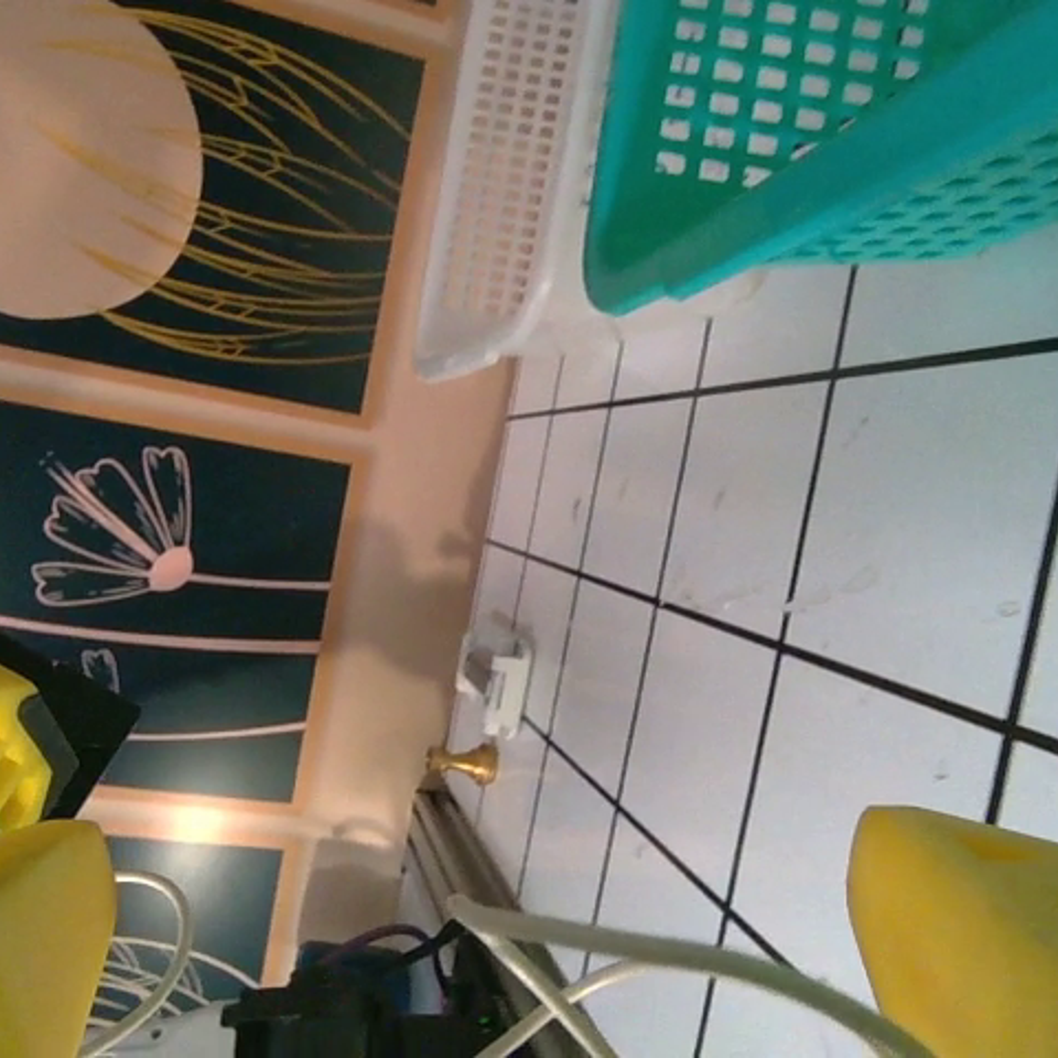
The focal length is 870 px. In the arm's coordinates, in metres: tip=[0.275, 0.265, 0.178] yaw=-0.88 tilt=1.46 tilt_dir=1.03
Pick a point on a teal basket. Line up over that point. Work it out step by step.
Teal basket: at (781, 131)
Where the gripper would land: right of the image
Offset right in the image ~ 0.013 m (measured parallel to the ground, though from here the point appears left of the landing spot)
Offset up in the image ~ 0.233 m
Image right, in the arm's axes = (cos(yaw), sin(yaw)) = (cos(-0.88), sin(-0.88)) = (0.637, -0.771)
Image up, in the arm's axes = (-sin(yaw), cos(yaw)) = (0.771, 0.637)
Move = offset right * image right + offset up * image up = 0.013 * (0.637, -0.771) + 0.233 * (0.771, 0.637) = (0.188, 0.138) m
New position = tip + move = (0.275, 0.265) + (0.188, 0.138) = (0.463, 0.403) m
Distance to move = sqrt(0.188**2 + 0.138**2) = 0.233 m
Lined up to begin with (within 0.02 m)? 0.233 >= 0.02, so no
